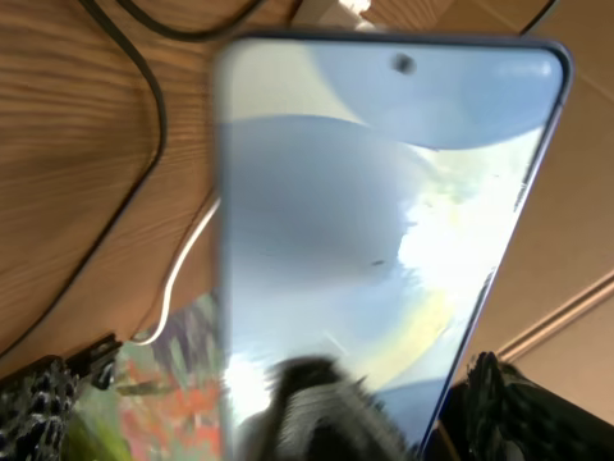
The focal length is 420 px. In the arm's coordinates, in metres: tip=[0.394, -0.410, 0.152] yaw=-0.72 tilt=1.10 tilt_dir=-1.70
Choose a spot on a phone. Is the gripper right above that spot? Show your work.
Phone: at (385, 128)
Where the gripper would land: left of the image
Gap right in the image ≈ 0.054 m
Gap up in the image ≈ 0.023 m
Image right, in the arm's axes = (cos(yaw), sin(yaw)) = (cos(-0.72), sin(-0.72)) = (0.752, -0.659)
Image up, in the arm's axes = (-sin(yaw), cos(yaw)) = (0.659, 0.752)
Move = gap right * image right + gap up * image up = 0.054 * (0.752, -0.659) + 0.023 * (0.659, 0.752) = (0.056, -0.018) m
Goal = tip + move = (0.394, -0.410) + (0.056, -0.018) = (0.450, -0.428) m
Length of the move = sqrt(0.056^2 + (-0.018)^2) = 0.059 m
Lined up (within 0.02 m)? 0.059 >= 0.02, so no
